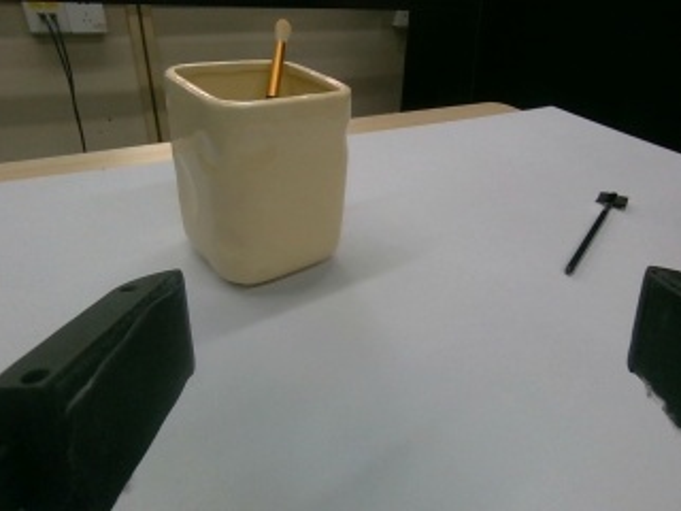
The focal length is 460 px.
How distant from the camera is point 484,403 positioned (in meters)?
0.218

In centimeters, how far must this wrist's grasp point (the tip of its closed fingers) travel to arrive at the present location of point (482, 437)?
12.5

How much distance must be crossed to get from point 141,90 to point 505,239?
1.342 m

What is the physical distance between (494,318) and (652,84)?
3.400ft

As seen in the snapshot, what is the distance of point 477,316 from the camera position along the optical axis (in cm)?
27.1

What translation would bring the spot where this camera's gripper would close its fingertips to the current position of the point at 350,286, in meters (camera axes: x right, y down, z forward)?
(-0.009, 0.012, 0.174)

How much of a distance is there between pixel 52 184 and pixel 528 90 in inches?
51.10

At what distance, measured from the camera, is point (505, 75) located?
4.538 ft

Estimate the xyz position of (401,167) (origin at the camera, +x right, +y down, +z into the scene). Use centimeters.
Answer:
(5.9, -8.6, 44.6)

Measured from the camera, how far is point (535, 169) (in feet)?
1.531

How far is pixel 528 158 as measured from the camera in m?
0.488

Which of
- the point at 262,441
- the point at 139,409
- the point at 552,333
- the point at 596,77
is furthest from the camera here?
the point at 596,77

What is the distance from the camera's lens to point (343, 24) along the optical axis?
1637 mm

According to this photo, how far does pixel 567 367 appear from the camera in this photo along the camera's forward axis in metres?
0.240

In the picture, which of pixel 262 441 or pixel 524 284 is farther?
pixel 524 284

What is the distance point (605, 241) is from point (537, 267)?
3.24 inches

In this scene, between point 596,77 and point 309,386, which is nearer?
point 309,386

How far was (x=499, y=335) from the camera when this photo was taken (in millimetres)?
258

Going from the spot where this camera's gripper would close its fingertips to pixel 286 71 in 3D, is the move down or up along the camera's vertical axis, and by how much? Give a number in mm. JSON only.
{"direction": "up", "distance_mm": 123}

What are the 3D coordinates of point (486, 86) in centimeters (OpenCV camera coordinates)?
(47.3, -54.8, 146.7)

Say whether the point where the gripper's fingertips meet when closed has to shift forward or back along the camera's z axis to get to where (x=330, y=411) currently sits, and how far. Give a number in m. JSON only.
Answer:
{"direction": "forward", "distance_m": 0.097}

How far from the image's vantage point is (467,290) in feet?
0.955

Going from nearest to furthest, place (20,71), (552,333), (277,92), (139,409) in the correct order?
(139,409) → (552,333) → (277,92) → (20,71)

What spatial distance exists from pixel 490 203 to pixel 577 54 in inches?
39.60

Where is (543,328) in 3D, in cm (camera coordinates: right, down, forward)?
(11.9, 4.3, 26.5)

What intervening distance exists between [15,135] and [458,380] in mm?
1436

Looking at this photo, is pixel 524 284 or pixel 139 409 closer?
pixel 139 409
